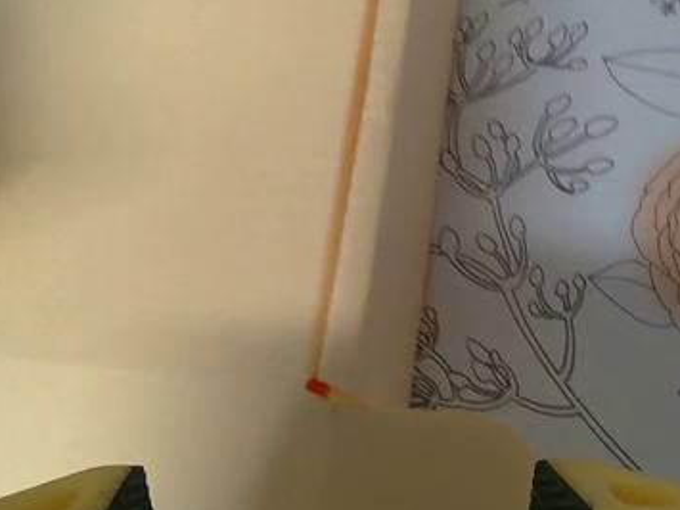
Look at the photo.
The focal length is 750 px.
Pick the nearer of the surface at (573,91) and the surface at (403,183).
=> the surface at (403,183)
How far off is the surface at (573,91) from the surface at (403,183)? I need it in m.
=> about 0.047 meters
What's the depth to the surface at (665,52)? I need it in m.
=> about 0.148 meters
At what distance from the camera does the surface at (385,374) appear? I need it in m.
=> about 0.128 meters
